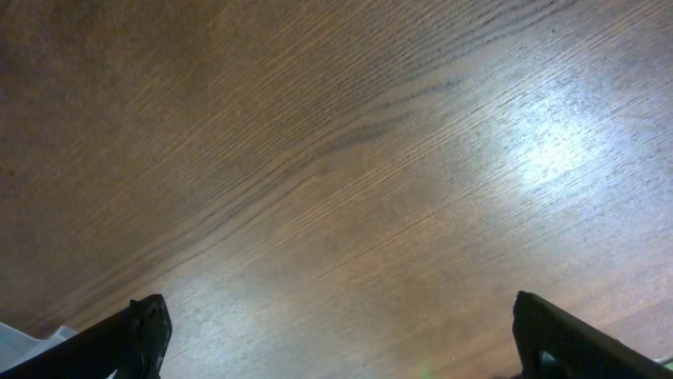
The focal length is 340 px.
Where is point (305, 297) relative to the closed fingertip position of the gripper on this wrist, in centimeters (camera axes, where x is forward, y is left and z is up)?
(18.5, 2.3, -5.5)

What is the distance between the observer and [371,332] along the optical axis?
0.304m

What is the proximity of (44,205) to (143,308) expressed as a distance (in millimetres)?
206

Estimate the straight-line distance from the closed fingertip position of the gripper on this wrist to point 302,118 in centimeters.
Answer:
13.8

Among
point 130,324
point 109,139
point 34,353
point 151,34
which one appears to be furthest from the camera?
point 34,353

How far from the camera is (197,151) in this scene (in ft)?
0.705

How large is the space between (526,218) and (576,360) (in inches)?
8.13

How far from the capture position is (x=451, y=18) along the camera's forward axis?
184 millimetres

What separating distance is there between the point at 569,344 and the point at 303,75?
17.2 cm

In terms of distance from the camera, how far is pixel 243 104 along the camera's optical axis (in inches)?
7.95

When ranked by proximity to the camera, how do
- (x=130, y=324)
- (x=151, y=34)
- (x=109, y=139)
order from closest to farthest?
1. (x=130, y=324)
2. (x=151, y=34)
3. (x=109, y=139)

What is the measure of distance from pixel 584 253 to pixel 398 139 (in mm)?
186

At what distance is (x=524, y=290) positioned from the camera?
0.938ft

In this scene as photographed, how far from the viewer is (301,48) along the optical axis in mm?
188

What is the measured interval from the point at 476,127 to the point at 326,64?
0.102 metres

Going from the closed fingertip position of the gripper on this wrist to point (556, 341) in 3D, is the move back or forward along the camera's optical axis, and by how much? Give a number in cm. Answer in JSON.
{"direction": "back", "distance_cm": 2.3}

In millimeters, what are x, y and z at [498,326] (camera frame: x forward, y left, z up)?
(308, -150, -126)

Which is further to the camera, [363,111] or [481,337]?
[481,337]

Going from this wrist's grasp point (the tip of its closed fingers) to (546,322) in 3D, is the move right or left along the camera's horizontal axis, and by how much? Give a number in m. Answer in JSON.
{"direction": "right", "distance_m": 0.048}

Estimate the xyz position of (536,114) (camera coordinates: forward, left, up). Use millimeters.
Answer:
(211, -127, 46)

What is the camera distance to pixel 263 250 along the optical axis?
25.5cm

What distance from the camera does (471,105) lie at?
0.207 m

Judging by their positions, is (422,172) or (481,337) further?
(481,337)

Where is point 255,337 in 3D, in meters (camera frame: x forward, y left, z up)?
(0.302, 0.070, -0.132)

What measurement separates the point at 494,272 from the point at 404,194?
111mm

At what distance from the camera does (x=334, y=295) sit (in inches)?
11.03

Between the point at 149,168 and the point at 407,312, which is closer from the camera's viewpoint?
the point at 149,168
